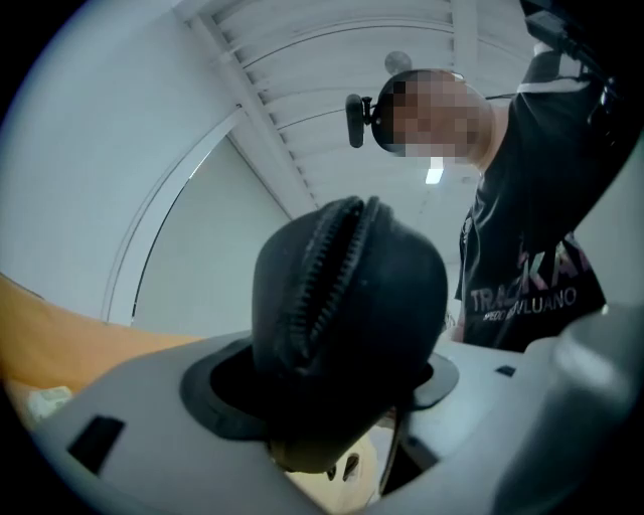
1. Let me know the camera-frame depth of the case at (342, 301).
Around 67 mm.
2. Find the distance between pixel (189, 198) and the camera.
Pixel (189, 198) sits about 747 mm away.
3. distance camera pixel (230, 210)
Looks like 1108 mm.
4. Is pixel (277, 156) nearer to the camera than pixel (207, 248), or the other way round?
I'd say pixel (207, 248).
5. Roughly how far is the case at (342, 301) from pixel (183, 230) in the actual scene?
Roughly 1062 mm in a straight line.
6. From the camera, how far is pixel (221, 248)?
It's about 999 mm away.
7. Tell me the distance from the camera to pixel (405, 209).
2470 mm.
